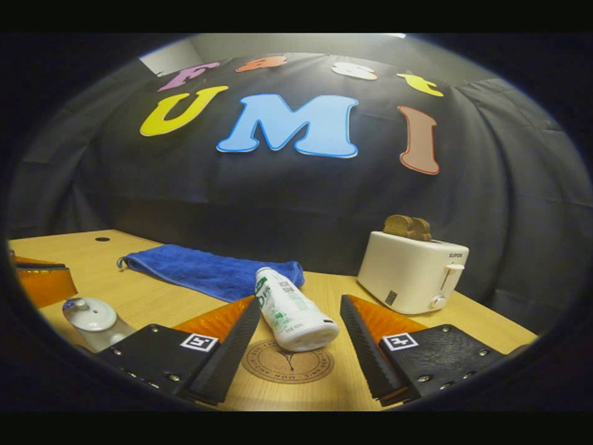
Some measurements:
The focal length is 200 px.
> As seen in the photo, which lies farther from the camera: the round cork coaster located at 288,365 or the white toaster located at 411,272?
The white toaster is the farther one.
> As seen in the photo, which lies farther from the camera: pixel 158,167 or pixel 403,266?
Pixel 158,167 is the farther one.
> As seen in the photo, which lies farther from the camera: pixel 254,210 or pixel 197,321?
Pixel 254,210 is the farther one.
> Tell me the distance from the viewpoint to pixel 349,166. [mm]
About 492 millimeters.
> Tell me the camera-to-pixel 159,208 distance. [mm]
Around 564 millimeters.
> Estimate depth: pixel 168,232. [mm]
About 564 millimeters.
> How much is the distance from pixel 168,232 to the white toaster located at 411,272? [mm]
Approximately 662 millimeters.
